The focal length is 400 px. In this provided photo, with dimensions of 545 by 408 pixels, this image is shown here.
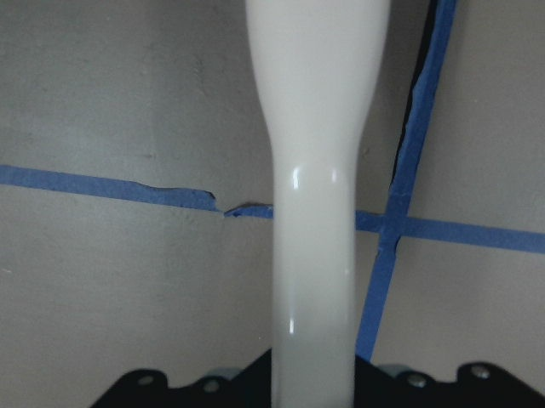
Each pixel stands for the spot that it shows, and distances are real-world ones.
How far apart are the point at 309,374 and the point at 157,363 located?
0.147 meters

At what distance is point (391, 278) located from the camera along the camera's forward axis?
0.194 m

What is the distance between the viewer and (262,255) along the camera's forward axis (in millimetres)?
197

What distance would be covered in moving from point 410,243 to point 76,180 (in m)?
0.163

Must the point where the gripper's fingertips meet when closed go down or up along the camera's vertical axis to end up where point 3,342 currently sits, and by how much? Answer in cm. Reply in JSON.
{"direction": "down", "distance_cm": 2.5}

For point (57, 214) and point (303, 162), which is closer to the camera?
point (303, 162)

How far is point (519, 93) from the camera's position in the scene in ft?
0.515

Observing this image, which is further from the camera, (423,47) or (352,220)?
(423,47)

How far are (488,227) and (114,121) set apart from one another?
176 millimetres

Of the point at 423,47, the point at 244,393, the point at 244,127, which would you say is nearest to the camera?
the point at 244,393

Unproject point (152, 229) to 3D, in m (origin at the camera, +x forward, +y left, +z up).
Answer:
(0.197, 0.061, -0.012)

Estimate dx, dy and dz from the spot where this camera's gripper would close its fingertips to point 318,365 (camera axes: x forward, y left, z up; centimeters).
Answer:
(-4.7, 0.0, 1.2)

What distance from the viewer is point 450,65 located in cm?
15.5

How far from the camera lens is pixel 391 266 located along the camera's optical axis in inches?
7.54

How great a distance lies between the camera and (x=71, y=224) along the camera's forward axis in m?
0.200

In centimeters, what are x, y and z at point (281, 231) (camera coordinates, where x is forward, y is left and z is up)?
(11.5, -0.2, -0.8)

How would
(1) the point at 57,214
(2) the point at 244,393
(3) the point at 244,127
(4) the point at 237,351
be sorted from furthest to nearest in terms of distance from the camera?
1. (4) the point at 237,351
2. (1) the point at 57,214
3. (3) the point at 244,127
4. (2) the point at 244,393

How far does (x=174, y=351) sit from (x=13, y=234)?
4.22 inches

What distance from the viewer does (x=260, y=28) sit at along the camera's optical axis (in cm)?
11.0

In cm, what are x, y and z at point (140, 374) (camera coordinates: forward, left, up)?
(10.8, 3.6, -4.6)

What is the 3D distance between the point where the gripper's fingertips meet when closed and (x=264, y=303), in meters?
0.050

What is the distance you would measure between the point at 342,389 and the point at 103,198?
14.2cm

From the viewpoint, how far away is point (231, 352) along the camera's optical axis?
0.727ft

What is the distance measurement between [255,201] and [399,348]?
111mm

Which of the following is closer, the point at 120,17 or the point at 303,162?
the point at 303,162

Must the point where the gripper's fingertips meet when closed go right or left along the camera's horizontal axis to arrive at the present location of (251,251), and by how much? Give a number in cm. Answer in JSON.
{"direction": "left", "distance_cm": 2.3}

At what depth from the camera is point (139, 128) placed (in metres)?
0.178
